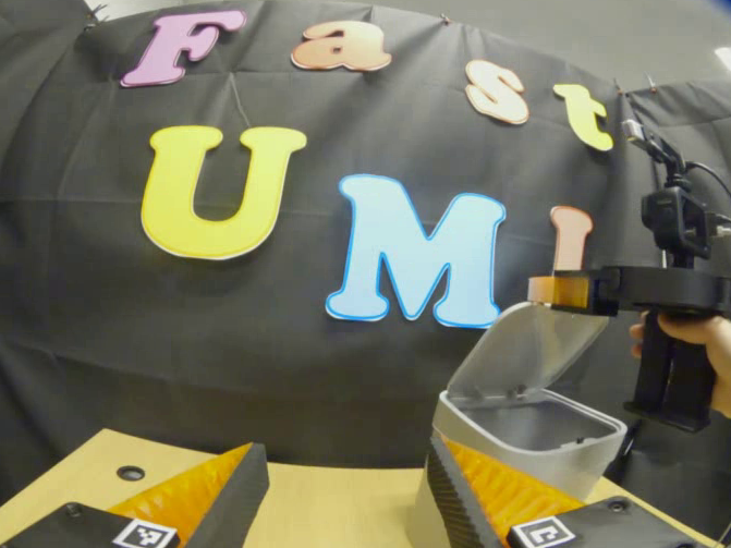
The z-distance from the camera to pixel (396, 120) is 76 cm.
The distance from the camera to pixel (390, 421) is 73 cm.
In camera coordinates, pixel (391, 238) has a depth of 74 cm.
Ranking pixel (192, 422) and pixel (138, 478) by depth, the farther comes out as pixel (192, 422).
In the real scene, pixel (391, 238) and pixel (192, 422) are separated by 64 cm, point to point.
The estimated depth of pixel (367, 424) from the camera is 72 cm.
